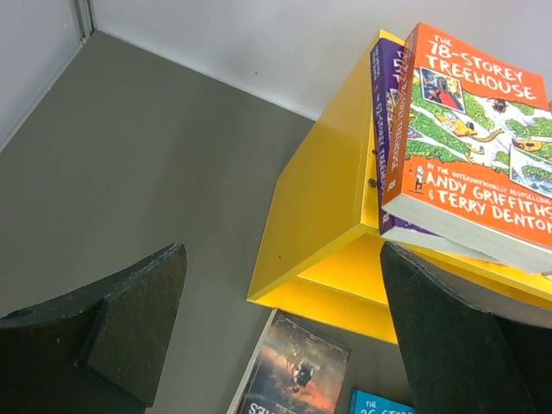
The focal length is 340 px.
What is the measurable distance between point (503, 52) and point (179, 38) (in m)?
0.585

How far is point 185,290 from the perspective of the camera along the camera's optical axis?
1.694 feet

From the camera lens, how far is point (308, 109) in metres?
0.742

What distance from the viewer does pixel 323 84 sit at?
0.687m

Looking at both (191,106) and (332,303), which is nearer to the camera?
(332,303)

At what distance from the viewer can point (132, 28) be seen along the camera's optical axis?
2.147ft

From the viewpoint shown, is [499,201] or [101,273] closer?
[499,201]

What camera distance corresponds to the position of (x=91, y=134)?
1.874 ft

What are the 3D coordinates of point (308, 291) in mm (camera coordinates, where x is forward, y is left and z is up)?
(570, -47, -143)

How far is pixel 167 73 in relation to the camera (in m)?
0.674

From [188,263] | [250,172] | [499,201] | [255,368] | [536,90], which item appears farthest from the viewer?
[250,172]

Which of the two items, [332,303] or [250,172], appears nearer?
[332,303]

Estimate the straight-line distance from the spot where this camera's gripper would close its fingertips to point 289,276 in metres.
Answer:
0.249

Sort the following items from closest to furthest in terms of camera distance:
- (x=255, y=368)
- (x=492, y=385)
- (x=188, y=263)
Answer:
1. (x=492, y=385)
2. (x=255, y=368)
3. (x=188, y=263)

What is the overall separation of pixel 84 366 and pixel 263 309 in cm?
48.5

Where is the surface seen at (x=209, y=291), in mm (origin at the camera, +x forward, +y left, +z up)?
(526, 111, -132)

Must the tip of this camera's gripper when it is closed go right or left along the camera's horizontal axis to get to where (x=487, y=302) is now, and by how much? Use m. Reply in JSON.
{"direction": "right", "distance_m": 0.049}

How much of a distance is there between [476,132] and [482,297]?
0.696 feet

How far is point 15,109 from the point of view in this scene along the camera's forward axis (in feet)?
1.754

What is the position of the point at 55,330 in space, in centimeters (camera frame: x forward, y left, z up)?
(6.6, 4.5, -2.5)

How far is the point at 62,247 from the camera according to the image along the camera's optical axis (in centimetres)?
48.5

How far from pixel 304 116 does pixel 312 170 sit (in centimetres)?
35.6

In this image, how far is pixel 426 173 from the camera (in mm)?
221

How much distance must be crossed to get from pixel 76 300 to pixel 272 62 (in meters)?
0.659

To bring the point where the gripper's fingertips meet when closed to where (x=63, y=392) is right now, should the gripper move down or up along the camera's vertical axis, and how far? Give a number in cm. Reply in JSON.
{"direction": "down", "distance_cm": 2.0}

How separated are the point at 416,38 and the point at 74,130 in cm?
54.0

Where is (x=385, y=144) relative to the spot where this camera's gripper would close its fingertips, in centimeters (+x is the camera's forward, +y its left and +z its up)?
(11.5, -8.2, 6.9)
